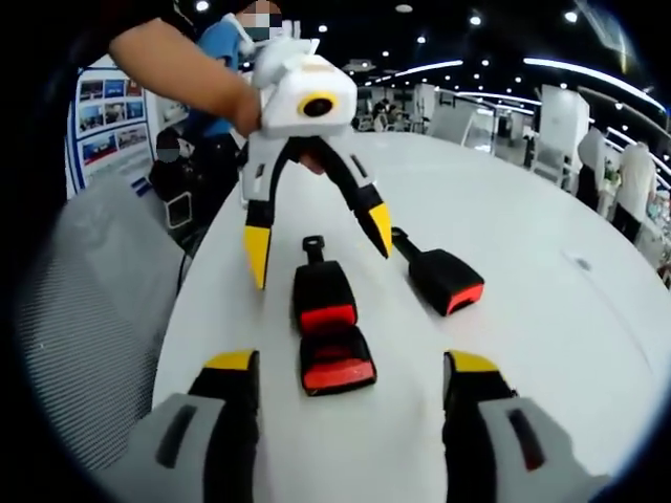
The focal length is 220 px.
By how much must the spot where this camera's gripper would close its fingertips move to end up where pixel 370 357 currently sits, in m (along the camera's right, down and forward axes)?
(0.013, 0.005, 0.007)

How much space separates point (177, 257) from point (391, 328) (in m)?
0.304

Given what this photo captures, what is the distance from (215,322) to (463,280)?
0.241 m

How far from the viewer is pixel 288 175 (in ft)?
1.862

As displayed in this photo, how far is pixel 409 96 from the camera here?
4.806 metres

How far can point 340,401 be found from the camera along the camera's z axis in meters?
0.131

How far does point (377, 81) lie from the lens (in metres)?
4.770

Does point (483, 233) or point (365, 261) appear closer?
point (365, 261)

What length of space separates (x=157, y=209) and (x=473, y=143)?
20.827 feet

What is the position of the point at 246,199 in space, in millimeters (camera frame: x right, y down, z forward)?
(-79, -46, 165)

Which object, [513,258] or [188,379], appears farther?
[513,258]

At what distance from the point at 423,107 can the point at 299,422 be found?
6.694m

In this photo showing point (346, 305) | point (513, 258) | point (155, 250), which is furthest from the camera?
point (513, 258)

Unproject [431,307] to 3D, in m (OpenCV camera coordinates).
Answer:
(0.083, 0.049, 0.193)

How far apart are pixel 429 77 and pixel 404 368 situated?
6.961m

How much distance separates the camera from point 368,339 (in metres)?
0.173

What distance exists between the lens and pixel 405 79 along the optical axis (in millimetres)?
4538

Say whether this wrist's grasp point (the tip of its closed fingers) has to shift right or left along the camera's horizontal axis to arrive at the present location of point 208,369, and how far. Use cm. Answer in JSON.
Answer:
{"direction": "left", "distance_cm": 6.7}

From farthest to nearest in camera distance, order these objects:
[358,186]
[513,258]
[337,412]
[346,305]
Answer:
1. [513,258]
2. [358,186]
3. [346,305]
4. [337,412]

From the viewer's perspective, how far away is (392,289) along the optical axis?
0.707ft

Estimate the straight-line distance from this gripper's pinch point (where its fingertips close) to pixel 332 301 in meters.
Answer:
0.052

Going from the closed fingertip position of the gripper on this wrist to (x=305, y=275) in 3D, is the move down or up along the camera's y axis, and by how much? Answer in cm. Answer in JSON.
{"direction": "up", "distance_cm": 4.4}

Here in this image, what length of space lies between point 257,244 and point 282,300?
6.9cm

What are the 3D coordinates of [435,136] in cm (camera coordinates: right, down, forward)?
(67.2, -87.3, 135.0)

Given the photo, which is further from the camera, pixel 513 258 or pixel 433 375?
pixel 513 258

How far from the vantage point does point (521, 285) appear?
0.199m

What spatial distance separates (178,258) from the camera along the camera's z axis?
0.261 meters
